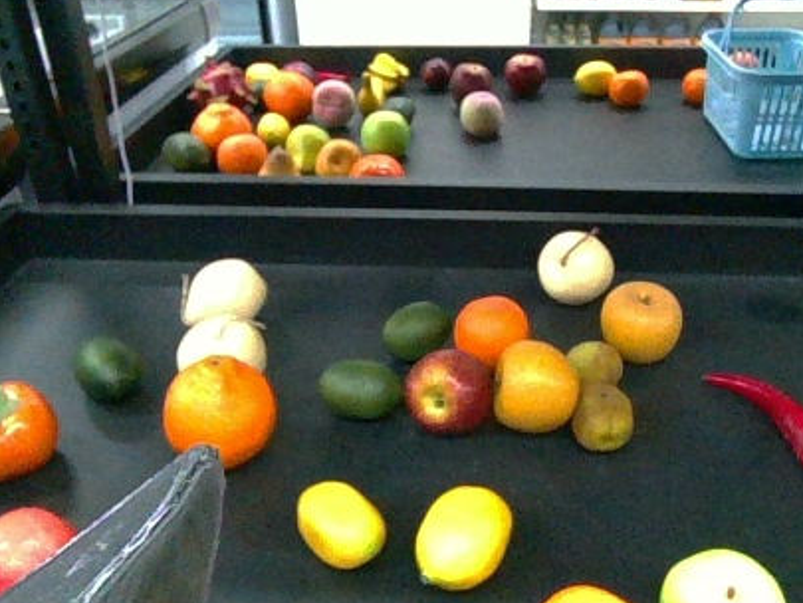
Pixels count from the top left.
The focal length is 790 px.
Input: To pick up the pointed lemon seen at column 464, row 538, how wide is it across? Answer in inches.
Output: 2.7
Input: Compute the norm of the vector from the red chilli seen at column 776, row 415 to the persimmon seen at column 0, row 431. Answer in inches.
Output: 27.1
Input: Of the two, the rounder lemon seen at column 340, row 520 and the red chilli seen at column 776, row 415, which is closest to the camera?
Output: rounder lemon
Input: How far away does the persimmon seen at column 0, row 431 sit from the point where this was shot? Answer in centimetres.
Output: 65.6
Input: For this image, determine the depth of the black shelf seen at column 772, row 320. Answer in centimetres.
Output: 90.3
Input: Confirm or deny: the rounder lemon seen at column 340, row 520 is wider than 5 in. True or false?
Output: false
